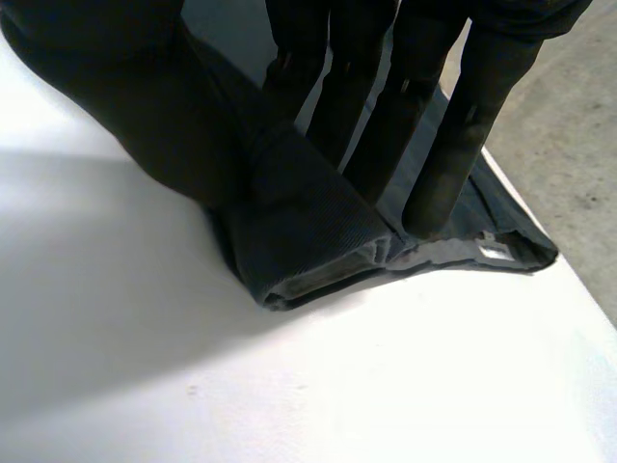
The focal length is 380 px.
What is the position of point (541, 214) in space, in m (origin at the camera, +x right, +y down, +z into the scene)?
(0.376, -0.022, 0.600)

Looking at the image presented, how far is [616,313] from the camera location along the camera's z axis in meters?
0.544

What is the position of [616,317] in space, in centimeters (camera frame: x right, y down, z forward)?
(45.1, 13.0, 54.5)

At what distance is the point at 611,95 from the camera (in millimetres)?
537

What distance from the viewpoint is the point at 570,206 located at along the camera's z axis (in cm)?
57.4

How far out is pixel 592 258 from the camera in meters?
0.558

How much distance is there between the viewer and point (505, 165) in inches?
24.88

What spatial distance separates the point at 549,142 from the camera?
0.589 meters

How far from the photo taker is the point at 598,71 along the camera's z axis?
0.546 metres

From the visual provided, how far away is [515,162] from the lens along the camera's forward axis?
0.622 m

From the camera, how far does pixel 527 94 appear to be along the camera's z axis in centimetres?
60.5
